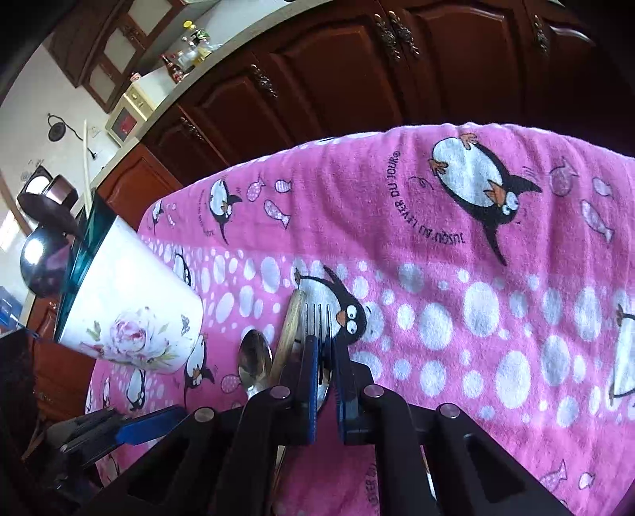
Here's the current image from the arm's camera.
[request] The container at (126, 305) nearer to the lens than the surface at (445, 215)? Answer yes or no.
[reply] No
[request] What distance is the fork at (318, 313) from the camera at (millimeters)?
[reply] Around 137 mm.
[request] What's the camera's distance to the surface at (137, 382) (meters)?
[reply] It's roughly 0.193 m from the lens.
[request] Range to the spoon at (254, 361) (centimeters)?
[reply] 13.8 cm, roughly.
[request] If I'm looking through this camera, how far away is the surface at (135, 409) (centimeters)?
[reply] About 17.3 cm from the camera.
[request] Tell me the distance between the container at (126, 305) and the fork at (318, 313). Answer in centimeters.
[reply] 12.9 cm or so.
